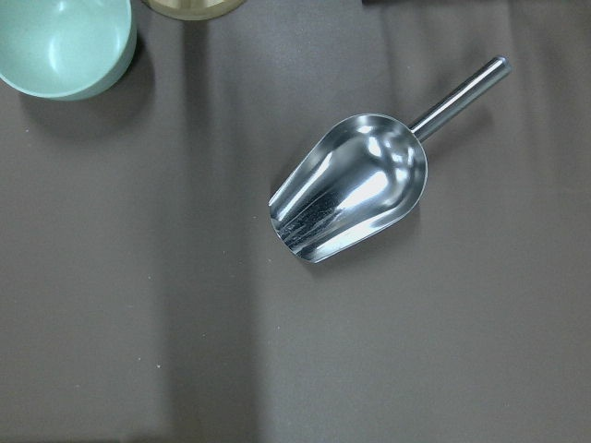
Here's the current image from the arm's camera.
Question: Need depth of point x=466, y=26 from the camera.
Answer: About 407 mm.

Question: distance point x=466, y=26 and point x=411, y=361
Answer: About 320 mm.

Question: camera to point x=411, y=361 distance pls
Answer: About 390 mm.

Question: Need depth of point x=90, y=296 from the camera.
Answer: About 405 mm.

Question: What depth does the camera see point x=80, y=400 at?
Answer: About 399 mm.

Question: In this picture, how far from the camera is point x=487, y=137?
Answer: About 400 mm.

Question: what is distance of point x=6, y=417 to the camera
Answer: About 401 mm.

